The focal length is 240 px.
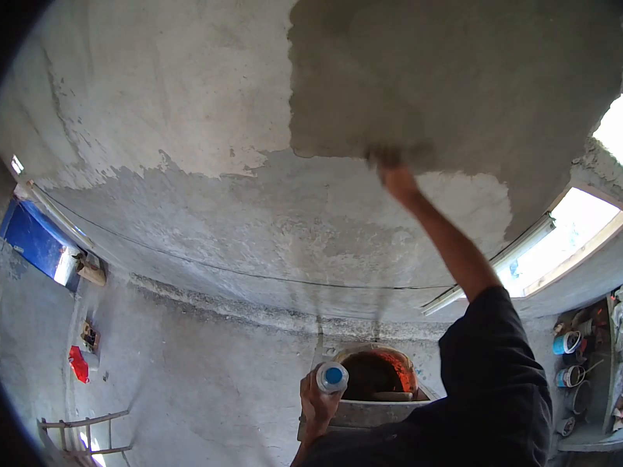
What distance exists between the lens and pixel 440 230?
1.322 ft

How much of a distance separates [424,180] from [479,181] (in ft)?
0.521

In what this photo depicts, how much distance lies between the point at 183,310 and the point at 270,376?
1.178m

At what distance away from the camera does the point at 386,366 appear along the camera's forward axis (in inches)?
26.08

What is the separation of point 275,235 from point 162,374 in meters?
2.227

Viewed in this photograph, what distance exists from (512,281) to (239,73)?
216.0 cm

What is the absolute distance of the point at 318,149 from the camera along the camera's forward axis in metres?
0.563

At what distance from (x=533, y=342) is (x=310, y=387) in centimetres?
315.2

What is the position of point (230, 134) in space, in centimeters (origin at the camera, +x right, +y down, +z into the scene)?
(-21.1, -24.8, 55.0)

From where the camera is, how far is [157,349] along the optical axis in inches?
78.03

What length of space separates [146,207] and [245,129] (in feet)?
2.513

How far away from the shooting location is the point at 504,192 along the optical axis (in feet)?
1.721

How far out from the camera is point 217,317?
7.472 ft

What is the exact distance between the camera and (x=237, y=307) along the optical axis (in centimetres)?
229.7

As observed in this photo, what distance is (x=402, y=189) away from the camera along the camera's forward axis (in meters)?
0.456

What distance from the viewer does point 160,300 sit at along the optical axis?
232.9 cm

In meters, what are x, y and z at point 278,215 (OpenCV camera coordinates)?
(-0.116, -0.063, 0.842)

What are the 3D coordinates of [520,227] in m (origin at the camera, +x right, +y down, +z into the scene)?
(0.757, -0.021, 0.629)
